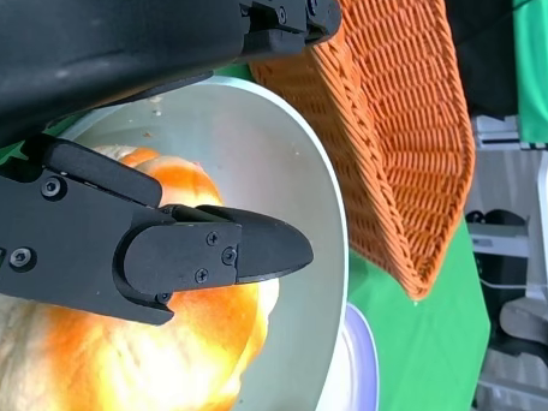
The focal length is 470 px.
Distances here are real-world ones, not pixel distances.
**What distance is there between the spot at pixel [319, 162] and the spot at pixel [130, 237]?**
Roughly 15.3 cm.

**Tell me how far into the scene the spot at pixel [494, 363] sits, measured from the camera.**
Roughly 348.0 cm.

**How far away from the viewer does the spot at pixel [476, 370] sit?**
Roughly 76.0 cm.

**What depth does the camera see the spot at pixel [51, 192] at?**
Roughly 9.3 cm.

